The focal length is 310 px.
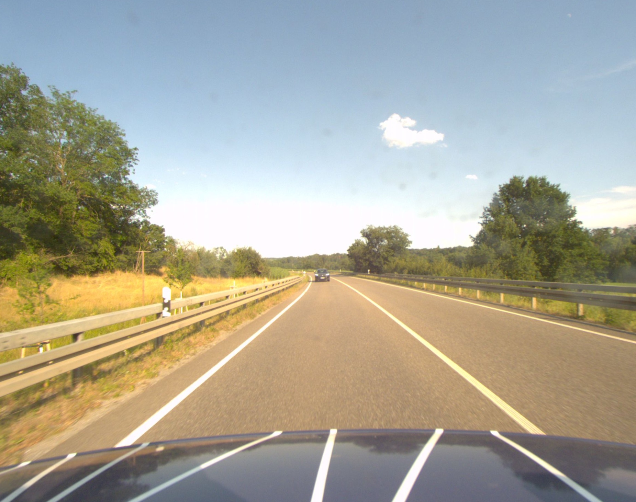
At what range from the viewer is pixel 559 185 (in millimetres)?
48638

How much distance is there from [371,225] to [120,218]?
41.3 meters

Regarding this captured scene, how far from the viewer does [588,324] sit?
8.09 metres

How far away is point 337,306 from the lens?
14.0 m

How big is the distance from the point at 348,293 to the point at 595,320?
1287 centimetres

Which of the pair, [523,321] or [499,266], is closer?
[523,321]

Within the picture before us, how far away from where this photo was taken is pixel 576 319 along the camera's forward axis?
8448 millimetres

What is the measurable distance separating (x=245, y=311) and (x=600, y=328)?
10972 millimetres

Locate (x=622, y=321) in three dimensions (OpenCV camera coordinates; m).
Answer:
(7.35, 1.71, 7.05)

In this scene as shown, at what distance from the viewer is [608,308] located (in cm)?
707

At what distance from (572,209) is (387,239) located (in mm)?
28868

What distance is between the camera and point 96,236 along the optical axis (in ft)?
136

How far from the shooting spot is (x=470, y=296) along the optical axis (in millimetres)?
15998

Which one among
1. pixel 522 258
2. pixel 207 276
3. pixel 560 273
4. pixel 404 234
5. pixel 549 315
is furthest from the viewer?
pixel 207 276

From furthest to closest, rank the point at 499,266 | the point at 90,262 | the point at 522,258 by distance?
the point at 90,262 → the point at 499,266 → the point at 522,258

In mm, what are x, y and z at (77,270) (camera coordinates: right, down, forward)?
(-27926, 2415, 38036)

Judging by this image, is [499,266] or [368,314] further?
[499,266]

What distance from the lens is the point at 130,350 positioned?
191 inches

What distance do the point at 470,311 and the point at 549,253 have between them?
45032 mm

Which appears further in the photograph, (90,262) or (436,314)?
(90,262)

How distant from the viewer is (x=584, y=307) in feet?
25.2

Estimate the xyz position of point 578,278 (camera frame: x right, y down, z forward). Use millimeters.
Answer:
(41379, 4346, 47154)

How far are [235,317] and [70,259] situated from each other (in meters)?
35.3
